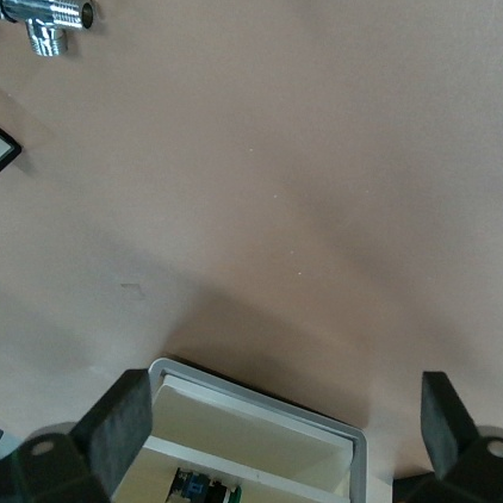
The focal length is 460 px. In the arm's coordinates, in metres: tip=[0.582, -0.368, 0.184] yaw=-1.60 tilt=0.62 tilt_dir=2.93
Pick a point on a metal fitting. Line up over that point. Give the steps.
Metal fitting: pixel (47, 11)
Spot straight below the gripper: (333, 133)
Offset right in the image ≈ -0.164 m
Offset up in the image ≈ 0.079 m
Image right, in the arm's axes = (cos(yaw), sin(yaw)) = (cos(-1.60), sin(-1.60)) = (-0.029, -1.000)
Image up, in the arm's axes = (-sin(yaw), cos(yaw)) = (1.000, -0.029)
Move = offset right × image right + offset up × image up = -0.164 × (-0.029, -1.000) + 0.079 × (1.000, -0.029) = (0.084, 0.162) m
Target = tip + move = (0.582, -0.368) + (0.084, 0.162) = (0.666, -0.206) m
Length of the move = √(0.084² + 0.162²) = 0.182 m
Lined up already (within 0.02 m)? 0.182 ≥ 0.02, so no
